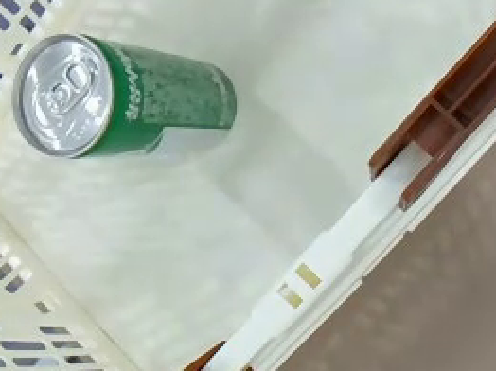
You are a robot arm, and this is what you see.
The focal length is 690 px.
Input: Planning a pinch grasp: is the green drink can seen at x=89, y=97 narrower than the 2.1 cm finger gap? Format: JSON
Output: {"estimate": false}
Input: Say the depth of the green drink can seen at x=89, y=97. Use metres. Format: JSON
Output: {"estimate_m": 0.265}
